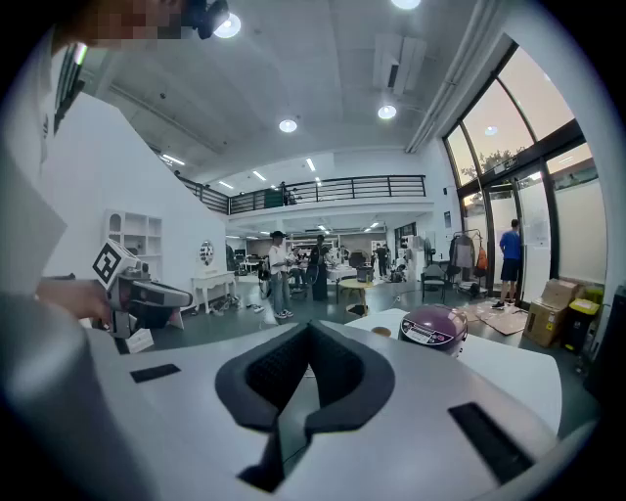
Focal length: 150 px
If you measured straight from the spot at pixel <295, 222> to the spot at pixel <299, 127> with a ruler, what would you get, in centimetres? My estimate is 350.5 centimetres.
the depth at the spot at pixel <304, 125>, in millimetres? It's roughly 4315 millimetres from the lens.
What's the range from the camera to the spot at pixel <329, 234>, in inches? The camera is 249.6 inches from the spot at pixel <329, 234>.
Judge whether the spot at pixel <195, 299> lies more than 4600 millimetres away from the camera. No.
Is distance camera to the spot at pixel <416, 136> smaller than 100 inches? No.
